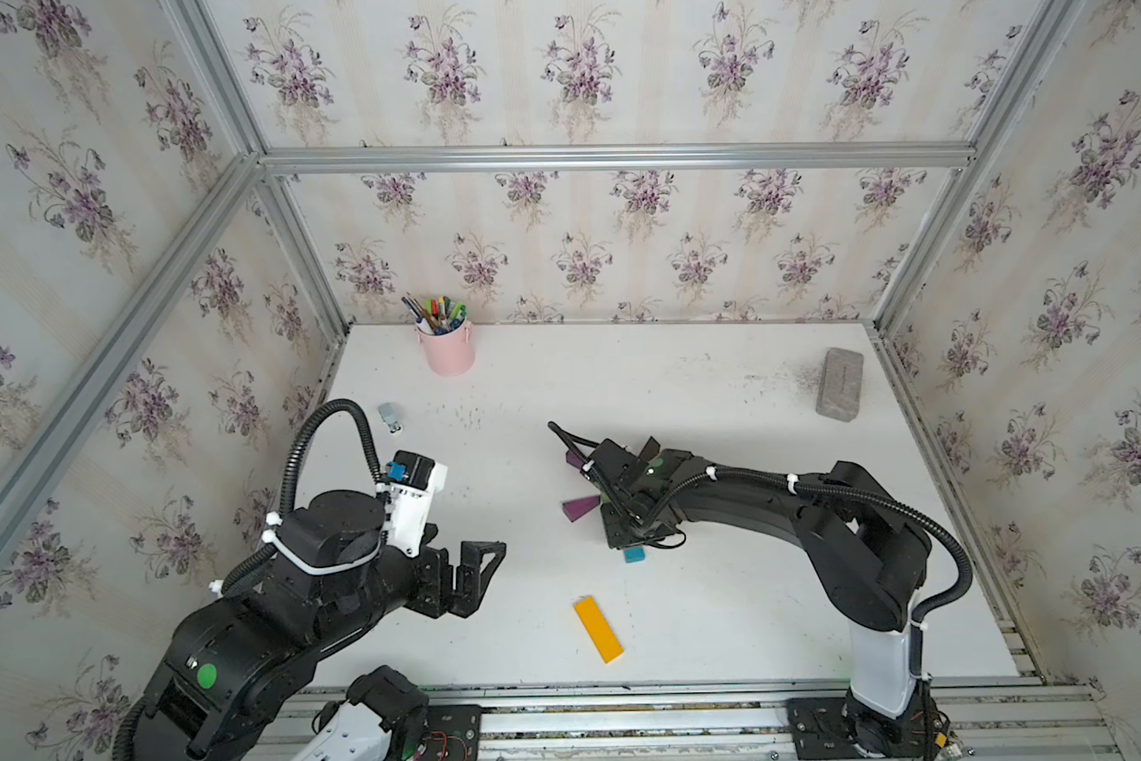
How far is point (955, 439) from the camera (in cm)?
106.3
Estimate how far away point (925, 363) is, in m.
1.168
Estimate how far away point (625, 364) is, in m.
1.159
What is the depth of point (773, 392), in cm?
112.2
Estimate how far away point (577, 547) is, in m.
0.945
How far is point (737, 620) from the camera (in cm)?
84.4
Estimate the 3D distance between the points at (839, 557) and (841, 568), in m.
0.015
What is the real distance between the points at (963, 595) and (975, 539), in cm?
60.8
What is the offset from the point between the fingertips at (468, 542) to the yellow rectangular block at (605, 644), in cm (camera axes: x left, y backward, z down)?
-15.3, -19.1, 19.9
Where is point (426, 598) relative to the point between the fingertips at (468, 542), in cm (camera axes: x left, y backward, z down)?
1.6, 10.0, 2.3
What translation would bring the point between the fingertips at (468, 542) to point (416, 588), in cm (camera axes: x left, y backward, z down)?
2.4, 10.1, 1.4
